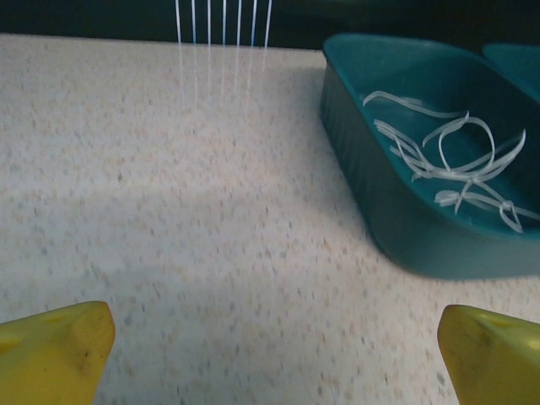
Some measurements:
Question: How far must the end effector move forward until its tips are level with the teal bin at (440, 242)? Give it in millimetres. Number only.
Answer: 76

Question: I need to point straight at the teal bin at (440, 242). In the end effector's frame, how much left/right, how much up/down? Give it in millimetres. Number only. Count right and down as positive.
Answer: 86, 23

